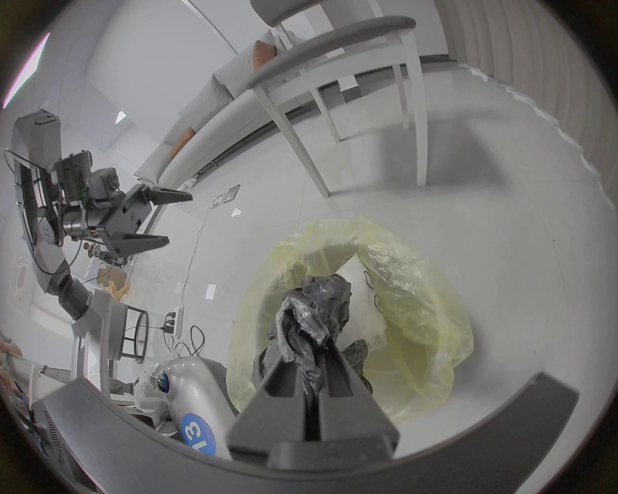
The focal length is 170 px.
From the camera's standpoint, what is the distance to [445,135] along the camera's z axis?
46.0 centimetres

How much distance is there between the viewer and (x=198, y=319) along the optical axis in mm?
652

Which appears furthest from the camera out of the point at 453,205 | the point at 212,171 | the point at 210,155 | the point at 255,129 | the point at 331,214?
the point at 212,171

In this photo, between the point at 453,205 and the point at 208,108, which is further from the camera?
the point at 208,108

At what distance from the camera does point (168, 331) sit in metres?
0.66

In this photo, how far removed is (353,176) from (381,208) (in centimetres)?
19.6

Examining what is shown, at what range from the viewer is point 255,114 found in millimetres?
1030

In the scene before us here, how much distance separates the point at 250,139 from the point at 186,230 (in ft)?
3.50

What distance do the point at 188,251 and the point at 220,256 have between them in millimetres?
463

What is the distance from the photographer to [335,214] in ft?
1.81

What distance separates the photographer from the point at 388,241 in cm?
16.4

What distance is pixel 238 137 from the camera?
1.22m

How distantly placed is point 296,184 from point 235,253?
418mm

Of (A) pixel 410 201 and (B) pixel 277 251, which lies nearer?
(B) pixel 277 251

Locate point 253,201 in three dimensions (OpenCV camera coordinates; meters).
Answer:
(-0.289, -0.246, 0.845)

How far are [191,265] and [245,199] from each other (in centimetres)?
52.4

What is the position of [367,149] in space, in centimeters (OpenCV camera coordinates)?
(25.1, -41.8, 62.0)

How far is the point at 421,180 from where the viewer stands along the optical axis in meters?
0.42

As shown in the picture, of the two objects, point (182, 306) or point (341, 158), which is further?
point (182, 306)

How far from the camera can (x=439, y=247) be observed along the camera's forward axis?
345 millimetres

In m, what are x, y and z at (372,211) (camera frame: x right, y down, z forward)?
(0.196, -0.110, 0.483)

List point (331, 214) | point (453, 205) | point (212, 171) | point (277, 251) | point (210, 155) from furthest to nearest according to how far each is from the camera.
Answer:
1. point (212, 171)
2. point (210, 155)
3. point (331, 214)
4. point (453, 205)
5. point (277, 251)

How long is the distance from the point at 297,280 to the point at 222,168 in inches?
69.66
